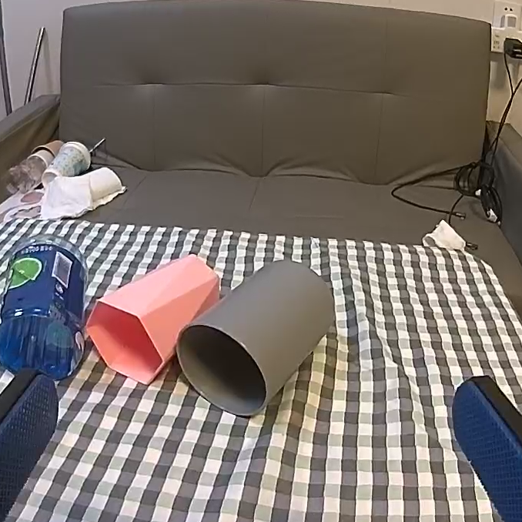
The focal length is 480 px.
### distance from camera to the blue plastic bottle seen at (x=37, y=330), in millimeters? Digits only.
289

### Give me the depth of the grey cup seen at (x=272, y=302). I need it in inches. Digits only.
11.8

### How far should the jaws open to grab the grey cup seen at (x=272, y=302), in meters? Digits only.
0.064

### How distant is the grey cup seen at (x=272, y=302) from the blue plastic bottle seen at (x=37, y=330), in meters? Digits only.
0.158

